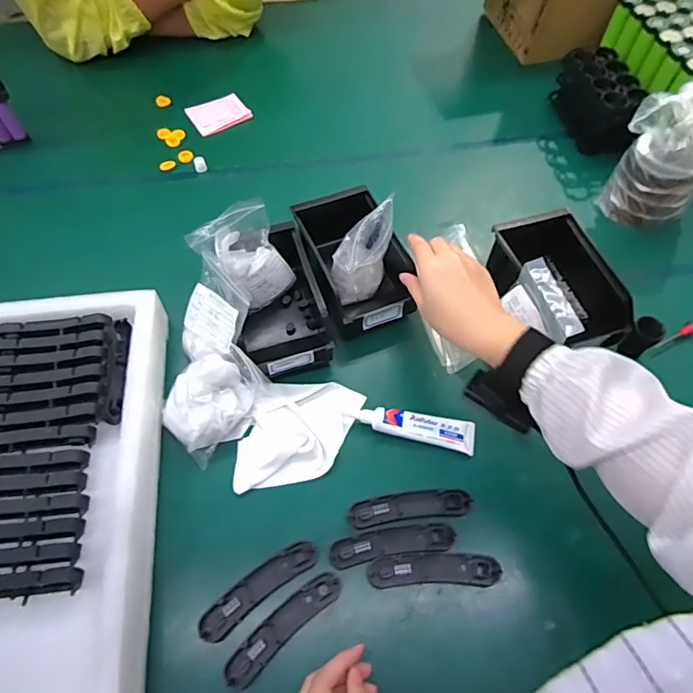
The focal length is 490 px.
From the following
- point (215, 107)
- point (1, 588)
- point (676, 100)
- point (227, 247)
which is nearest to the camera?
point (1, 588)

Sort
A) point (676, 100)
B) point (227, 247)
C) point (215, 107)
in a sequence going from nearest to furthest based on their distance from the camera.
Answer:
point (227, 247), point (676, 100), point (215, 107)

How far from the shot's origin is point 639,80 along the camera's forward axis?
0.717 m

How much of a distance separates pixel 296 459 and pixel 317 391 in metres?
0.082

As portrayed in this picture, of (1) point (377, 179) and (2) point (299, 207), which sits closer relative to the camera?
(2) point (299, 207)

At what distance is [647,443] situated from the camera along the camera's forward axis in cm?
35.5

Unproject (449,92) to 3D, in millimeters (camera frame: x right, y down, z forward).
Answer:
(202, -497, 948)

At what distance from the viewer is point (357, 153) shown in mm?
774

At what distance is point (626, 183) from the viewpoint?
2.219 ft

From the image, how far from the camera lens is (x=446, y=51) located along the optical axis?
99.0 cm

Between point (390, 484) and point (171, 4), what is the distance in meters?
0.904

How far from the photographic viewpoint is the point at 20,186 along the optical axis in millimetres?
726

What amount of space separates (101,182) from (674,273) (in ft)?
2.726

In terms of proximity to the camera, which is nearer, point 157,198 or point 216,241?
point 216,241

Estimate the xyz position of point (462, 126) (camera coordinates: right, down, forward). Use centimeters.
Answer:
(19.5, -37.0, 81.4)

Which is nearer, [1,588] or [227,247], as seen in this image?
[1,588]

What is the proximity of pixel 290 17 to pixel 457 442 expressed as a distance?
0.983 metres

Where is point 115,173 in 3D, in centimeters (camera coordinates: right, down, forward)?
(-35.7, -26.8, 74.4)

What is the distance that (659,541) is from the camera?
1.142 ft

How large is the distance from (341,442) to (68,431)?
0.284 metres

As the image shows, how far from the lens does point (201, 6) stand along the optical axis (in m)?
0.863

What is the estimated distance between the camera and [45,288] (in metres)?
0.580

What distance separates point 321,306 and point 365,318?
61 millimetres
